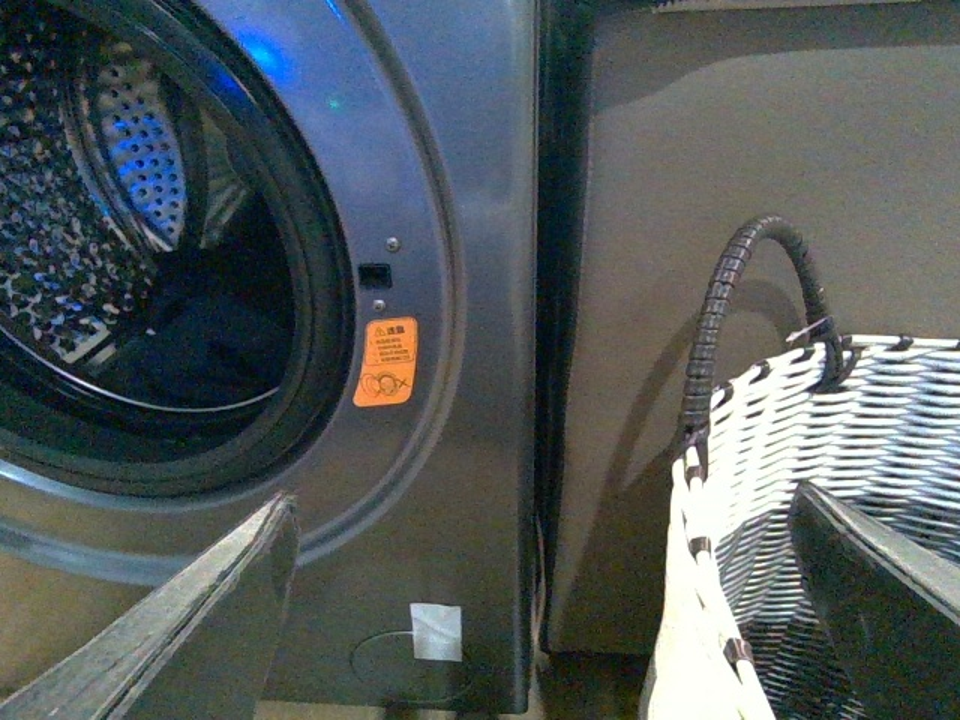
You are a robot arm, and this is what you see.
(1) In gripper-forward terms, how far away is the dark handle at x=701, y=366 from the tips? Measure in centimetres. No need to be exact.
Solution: The dark handle at x=701, y=366 is 13cm ahead.
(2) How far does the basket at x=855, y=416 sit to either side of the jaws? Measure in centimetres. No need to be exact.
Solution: 21cm to the right to line up with the basket at x=855, y=416.
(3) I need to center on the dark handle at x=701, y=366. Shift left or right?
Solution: Right, that's it.
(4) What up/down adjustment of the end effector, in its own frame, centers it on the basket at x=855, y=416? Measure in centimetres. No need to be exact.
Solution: The up/down move of the end effector in its own frame that lines it up with the basket at x=855, y=416 is 13cm down.
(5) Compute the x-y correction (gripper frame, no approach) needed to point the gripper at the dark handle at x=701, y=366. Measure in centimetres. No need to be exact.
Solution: The sideways and vertical offset from the gripper's axis to the dark handle at x=701, y=366 is 8cm to the right and 5cm down.
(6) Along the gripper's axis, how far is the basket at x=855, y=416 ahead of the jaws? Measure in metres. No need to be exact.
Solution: Roughly 0.21m.
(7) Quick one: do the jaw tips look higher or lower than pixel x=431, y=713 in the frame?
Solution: In the frame, the jaw tips appear higher than pixel x=431, y=713.
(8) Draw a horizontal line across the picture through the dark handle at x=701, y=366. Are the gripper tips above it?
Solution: No.
